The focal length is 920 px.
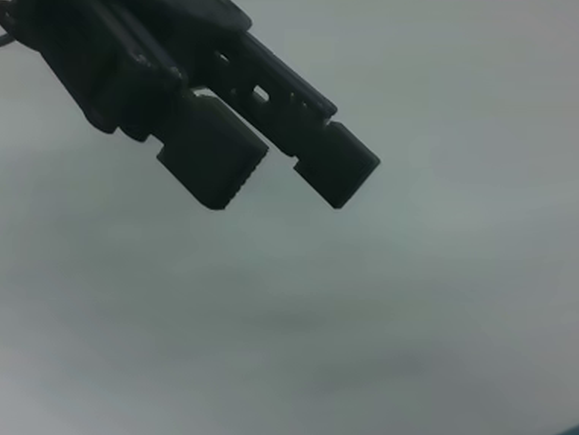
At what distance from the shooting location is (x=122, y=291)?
0.360 meters

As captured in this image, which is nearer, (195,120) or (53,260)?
(195,120)

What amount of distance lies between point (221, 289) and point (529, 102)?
0.216 m

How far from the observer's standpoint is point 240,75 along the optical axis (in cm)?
28.6

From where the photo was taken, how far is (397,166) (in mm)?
437

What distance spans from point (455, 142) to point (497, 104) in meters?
0.049

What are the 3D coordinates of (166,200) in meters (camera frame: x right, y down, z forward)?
(-0.055, -0.008, 0.408)

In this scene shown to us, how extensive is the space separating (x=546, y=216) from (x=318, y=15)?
0.728 feet

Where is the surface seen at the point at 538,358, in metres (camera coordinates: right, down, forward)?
(0.091, 0.052, 0.345)

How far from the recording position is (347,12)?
574mm

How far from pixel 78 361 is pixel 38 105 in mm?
184

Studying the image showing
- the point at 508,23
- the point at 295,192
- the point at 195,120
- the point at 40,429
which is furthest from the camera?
the point at 508,23

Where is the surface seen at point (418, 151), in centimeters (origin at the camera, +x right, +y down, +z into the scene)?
(6.2, -3.2, 44.8)

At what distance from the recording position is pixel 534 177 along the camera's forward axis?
433 millimetres

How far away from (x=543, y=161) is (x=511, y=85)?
0.075m

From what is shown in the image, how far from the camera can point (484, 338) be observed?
0.352 m

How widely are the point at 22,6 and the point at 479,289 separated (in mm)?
212

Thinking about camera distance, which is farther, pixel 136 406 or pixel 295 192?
pixel 295 192

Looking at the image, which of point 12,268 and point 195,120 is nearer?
point 195,120

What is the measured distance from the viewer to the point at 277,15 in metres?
0.567

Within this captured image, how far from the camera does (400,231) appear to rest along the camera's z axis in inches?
15.60

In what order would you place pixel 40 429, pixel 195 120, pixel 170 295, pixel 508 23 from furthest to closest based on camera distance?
pixel 508 23 > pixel 170 295 > pixel 40 429 > pixel 195 120

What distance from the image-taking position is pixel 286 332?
13.67 inches
